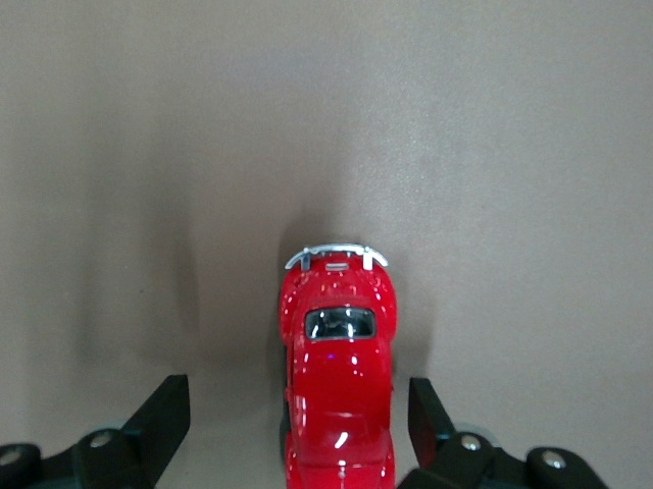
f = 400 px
- In a straight line, how far is the toy at pixel (337, 378) from the fingertips (cm)? A rough figure will do. Leave out the unit.
= 4
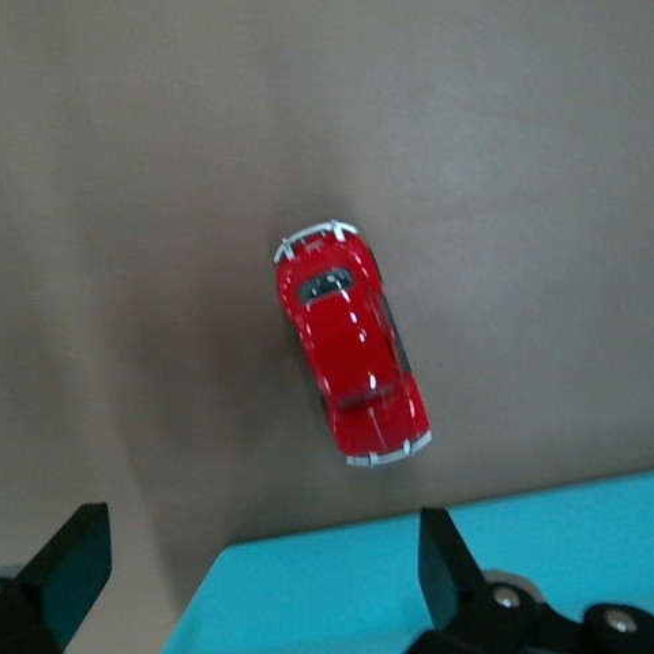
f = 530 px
- In a straight line, how far is the toy at pixel (353, 344) from the fingertips (cm)? A rough figure will do. Leave out the unit.
= 8
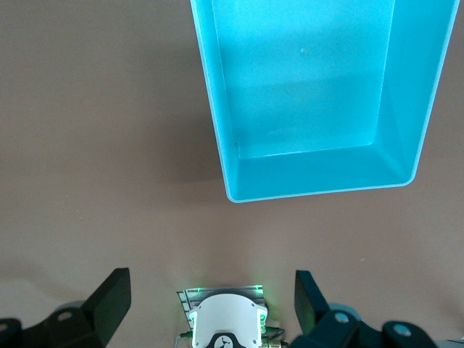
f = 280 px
- In a straight line, how far is the box at pixel (318, 175) from the fingertips (cm)? A rough figure will do. Leave out the unit.
= 27
